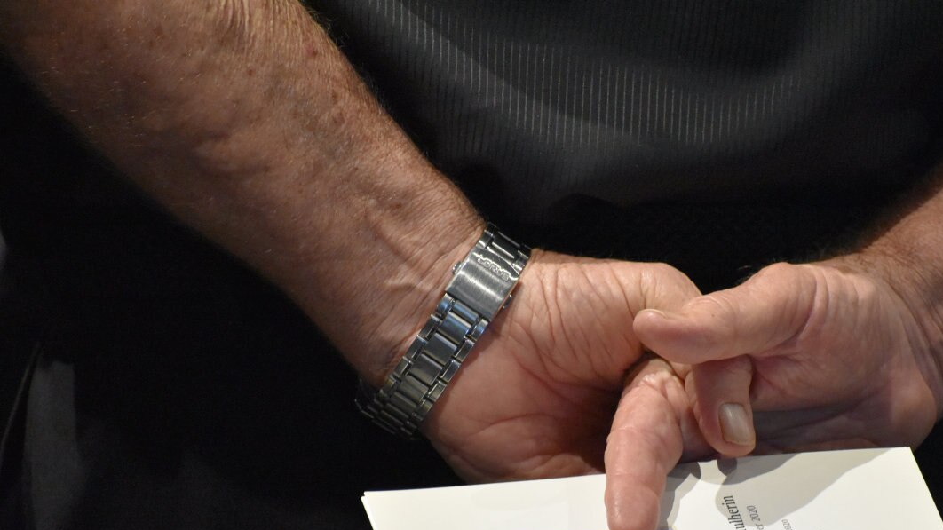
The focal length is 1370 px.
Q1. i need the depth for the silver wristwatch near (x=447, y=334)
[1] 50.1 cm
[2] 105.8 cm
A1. [1]

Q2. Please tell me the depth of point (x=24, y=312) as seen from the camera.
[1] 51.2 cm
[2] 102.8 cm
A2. [1]

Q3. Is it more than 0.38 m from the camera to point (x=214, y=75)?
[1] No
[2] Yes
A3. [2]

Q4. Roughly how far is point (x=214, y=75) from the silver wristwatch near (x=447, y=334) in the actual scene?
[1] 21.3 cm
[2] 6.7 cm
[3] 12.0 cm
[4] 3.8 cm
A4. [3]

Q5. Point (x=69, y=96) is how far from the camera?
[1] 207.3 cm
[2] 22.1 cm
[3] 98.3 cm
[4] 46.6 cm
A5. [4]

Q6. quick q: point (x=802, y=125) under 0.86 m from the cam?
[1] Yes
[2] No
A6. [1]

